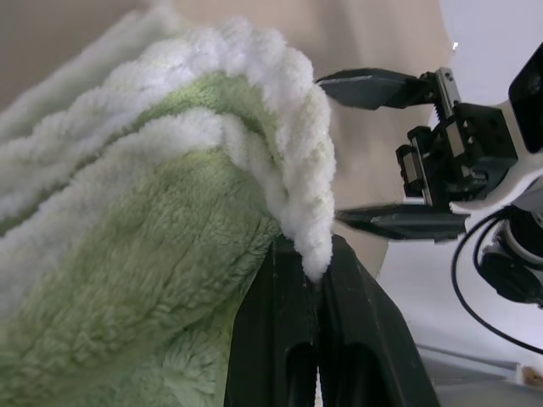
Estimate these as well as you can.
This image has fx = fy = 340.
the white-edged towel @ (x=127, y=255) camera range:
7 centimeters
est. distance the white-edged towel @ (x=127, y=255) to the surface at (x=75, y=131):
3 centimeters
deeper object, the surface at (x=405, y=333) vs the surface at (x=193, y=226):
the surface at (x=193, y=226)
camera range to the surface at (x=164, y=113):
9 centimeters
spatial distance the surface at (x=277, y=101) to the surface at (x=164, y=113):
3 centimeters
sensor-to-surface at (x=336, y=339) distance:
6 centimeters
